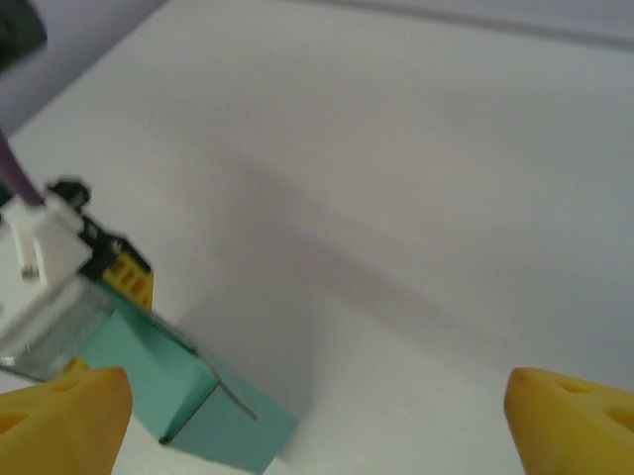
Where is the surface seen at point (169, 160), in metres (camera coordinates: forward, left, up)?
(0.460, 0.177, 0.091)

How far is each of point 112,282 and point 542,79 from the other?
1.321 feet

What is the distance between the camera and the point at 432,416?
0.829 ft

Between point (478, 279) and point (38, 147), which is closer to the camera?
point (478, 279)

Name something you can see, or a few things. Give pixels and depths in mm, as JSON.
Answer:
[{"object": "box", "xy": [198, 406], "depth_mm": 183}]

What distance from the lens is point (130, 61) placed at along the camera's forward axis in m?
0.613

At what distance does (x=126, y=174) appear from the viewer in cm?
47.1

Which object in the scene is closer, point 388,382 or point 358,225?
point 388,382

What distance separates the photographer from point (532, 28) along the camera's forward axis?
1.315 feet

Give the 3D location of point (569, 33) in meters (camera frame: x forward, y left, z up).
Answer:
(0.384, -0.251, 0.205)

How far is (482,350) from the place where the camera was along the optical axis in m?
0.263

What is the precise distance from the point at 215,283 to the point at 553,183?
299 millimetres

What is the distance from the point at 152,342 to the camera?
19.3cm

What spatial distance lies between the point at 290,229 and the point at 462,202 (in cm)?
15.2

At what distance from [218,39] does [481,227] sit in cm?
47.7

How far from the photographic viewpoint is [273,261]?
347 mm

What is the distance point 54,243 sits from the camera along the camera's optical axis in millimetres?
154

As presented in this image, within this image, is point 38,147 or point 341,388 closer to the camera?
point 341,388
